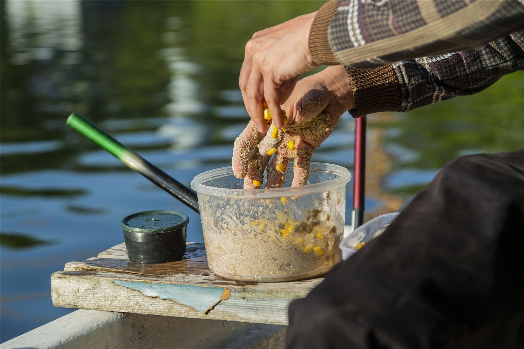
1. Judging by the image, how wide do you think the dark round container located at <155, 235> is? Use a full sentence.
A grasp on the dark round container located at <155, 235> requires a jaw opening of about 0.07 metres.
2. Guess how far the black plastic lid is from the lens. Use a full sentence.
The range from the camera to the black plastic lid is 1.18 metres.
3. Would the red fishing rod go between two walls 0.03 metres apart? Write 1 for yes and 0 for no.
1
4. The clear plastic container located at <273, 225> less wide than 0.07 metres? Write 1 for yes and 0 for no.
0
